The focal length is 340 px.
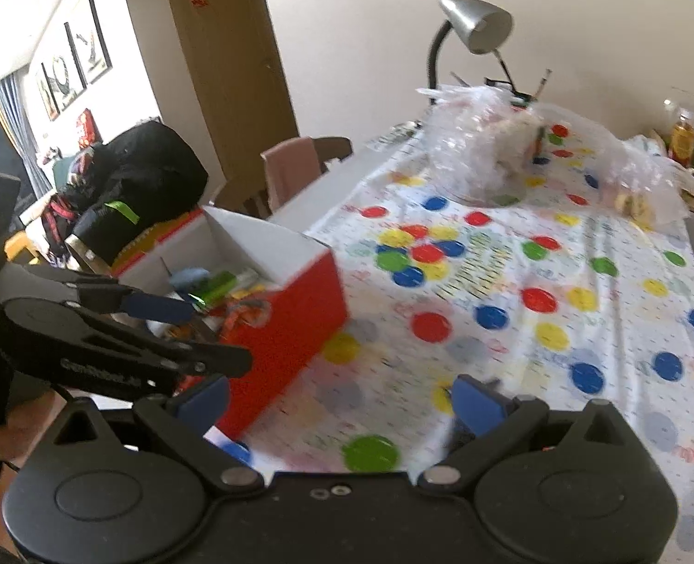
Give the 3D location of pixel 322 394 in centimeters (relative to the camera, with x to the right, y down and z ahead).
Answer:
(-2.4, 11.1, 32.8)

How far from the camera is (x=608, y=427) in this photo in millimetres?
63

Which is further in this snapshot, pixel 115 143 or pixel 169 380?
pixel 115 143

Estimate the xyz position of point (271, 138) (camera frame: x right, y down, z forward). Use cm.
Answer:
(-55.6, -107.5, 238.1)

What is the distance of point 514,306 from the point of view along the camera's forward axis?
36.3cm

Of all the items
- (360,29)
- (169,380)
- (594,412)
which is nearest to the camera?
(594,412)

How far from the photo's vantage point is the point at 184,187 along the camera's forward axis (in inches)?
66.37

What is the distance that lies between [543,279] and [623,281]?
0.129 meters

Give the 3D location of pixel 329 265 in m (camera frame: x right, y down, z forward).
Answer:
(-0.017, -0.016, 0.339)

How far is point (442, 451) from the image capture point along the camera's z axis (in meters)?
0.262

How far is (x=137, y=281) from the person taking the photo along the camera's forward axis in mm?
421

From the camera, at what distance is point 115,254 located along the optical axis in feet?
4.600

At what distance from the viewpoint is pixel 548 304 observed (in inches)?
14.05

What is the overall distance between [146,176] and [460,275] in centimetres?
164.8

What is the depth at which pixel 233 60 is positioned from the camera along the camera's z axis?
1862 mm

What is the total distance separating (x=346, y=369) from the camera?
347 millimetres

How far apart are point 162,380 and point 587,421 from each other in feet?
0.461

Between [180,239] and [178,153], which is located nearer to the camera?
[180,239]

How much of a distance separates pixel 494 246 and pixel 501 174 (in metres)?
0.129

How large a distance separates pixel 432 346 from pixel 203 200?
201.3 cm

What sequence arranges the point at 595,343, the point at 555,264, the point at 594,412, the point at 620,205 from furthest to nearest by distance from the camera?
the point at 620,205
the point at 555,264
the point at 595,343
the point at 594,412

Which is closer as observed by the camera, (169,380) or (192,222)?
(169,380)

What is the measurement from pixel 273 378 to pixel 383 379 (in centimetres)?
10.8
